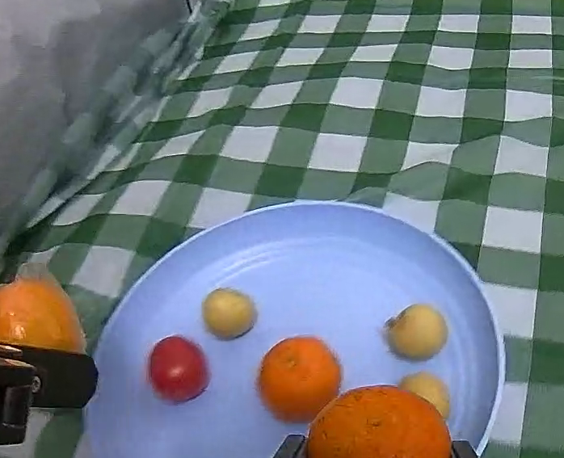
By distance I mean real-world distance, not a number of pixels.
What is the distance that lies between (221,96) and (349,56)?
0.103 metres

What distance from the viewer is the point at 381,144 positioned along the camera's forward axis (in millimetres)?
383

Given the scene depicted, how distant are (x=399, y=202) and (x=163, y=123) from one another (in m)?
0.205

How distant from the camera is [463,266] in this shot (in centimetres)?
27.2

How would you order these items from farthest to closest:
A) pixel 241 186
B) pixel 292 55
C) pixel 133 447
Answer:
pixel 292 55 > pixel 241 186 > pixel 133 447

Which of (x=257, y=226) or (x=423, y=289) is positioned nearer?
(x=423, y=289)

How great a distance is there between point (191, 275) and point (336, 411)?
0.669 ft

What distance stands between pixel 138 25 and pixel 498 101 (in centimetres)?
30.0

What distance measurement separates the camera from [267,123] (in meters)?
0.414

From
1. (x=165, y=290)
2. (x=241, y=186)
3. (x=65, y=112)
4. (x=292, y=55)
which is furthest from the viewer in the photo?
(x=292, y=55)

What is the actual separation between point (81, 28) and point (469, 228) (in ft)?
1.061

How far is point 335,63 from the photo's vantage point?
0.452 meters

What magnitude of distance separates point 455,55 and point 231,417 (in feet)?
1.034

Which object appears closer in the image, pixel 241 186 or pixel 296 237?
pixel 296 237

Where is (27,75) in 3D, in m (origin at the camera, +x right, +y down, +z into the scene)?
(-0.183, -0.112, 0.395)

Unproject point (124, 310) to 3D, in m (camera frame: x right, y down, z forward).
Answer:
(-0.082, 0.040, 0.305)

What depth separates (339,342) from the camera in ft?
0.930

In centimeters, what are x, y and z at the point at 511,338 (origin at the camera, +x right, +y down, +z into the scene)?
(10.7, 5.1, 26.6)

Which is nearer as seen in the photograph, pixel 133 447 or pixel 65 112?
pixel 133 447

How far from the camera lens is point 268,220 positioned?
32.9cm

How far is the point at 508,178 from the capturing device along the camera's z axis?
339 mm

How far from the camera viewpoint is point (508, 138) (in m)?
0.361

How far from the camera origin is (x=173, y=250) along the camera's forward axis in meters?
0.323
